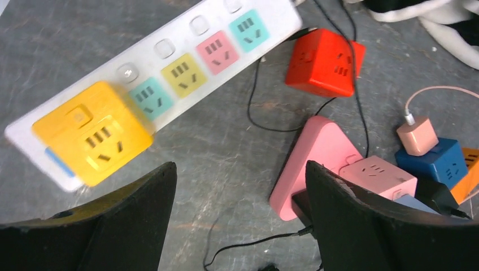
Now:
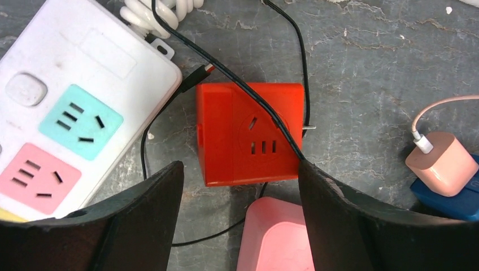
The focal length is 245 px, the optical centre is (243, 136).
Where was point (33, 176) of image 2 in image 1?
[215, 49]
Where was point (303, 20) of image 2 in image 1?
[359, 25]
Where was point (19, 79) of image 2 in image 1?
out of view
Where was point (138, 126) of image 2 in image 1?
[274, 43]
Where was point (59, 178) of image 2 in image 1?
[227, 56]
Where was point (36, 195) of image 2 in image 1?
[212, 62]
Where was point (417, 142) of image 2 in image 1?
[406, 116]
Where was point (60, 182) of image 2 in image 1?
[227, 59]
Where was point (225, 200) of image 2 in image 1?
[289, 117]
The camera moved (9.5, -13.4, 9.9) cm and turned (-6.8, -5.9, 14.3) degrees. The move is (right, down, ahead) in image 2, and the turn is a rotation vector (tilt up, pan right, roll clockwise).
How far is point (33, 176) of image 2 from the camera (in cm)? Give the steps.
In image 1: (215, 49)
Lens distortion: small
Corrected for the turn = (215, 49) rotated by (6.8, 5.9, -14.3) degrees = (214, 23)
Shift in x = 214 - 33 = 181 px
Pixels from centre = 214 - 243 = -29 px
Depth = (focal length * move right - pixels from centre * move ahead) / shift = (245 * 9.5 - (-29) * 9.9) / 181 = (2327.5 - (-287.1)) / 181 = 2614.6 / 181 = 14.4 cm
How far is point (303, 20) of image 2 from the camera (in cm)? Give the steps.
In image 1: (359, 25)
Lens distortion: small
Corrected for the turn = (359, 25) rotated by (6.8, 5.9, -14.3) degrees = (362, -52)
Shift in y = -52 - 20 = -72 px
Pixels from centre = -52 - 136 = -188 px
Depth = (focal length * move down - pixels from centre * move ahead) / shift = (245 * (-13.4) - (-188) * 9.9) / (-72) = (-3283 - (-1861.2)) / (-72) = -1421.8 / (-72) = 19.7 cm
